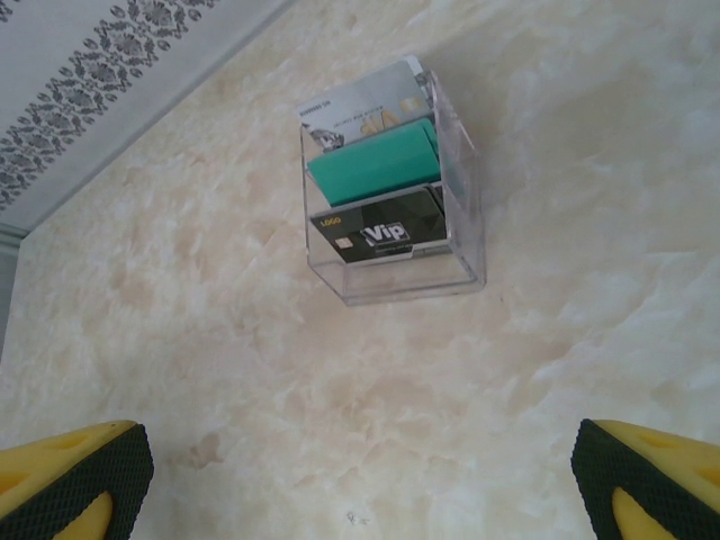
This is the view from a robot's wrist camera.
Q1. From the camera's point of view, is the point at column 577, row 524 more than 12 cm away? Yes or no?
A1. yes

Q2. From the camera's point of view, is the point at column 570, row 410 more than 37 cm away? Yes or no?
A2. no

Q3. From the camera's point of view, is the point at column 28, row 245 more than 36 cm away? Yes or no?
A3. yes

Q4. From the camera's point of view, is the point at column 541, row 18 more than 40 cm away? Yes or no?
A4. no

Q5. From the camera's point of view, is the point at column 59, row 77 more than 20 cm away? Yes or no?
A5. yes

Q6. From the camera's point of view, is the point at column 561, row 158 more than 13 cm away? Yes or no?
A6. yes

